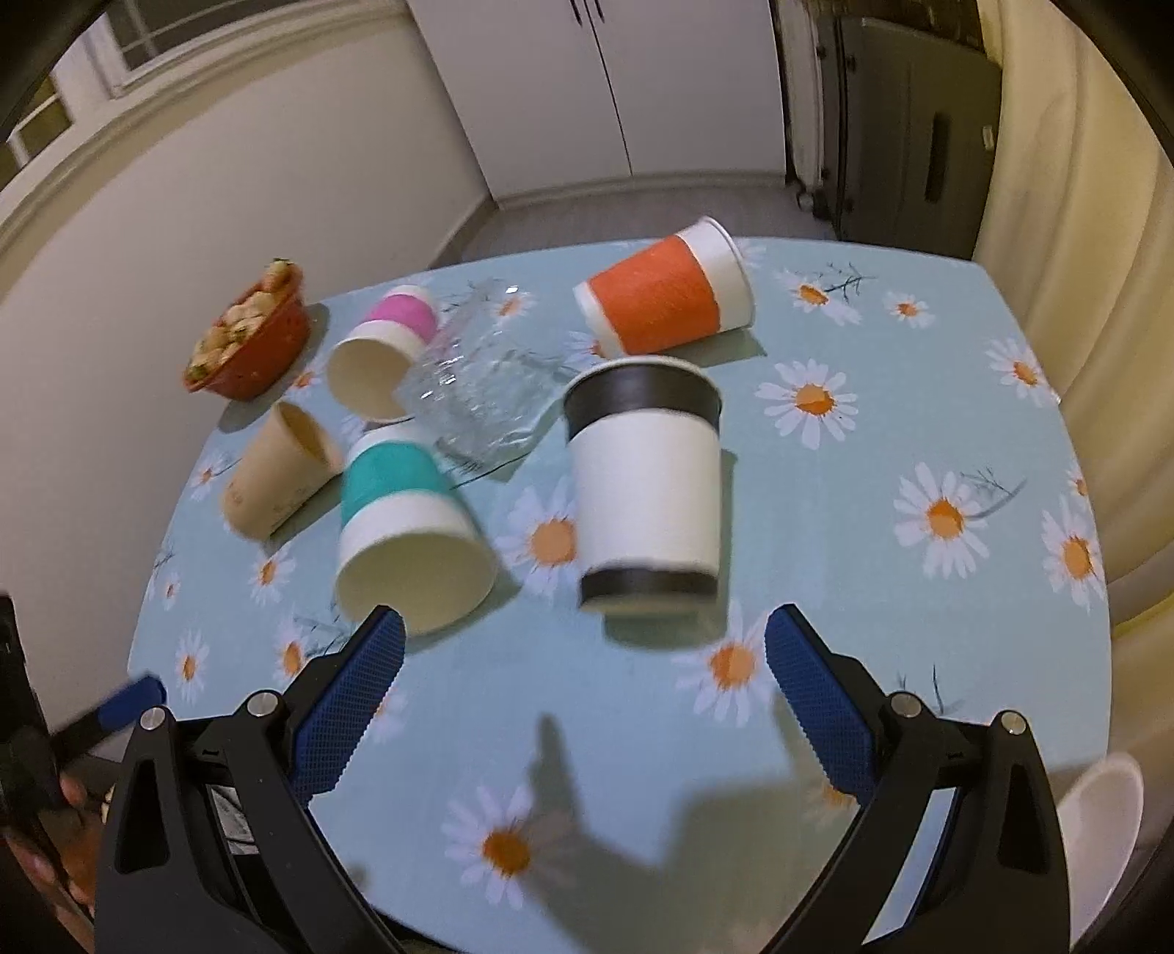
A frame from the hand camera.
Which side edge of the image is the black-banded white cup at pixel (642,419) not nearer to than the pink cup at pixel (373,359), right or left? Left.
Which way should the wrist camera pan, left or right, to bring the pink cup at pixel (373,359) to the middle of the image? Left.
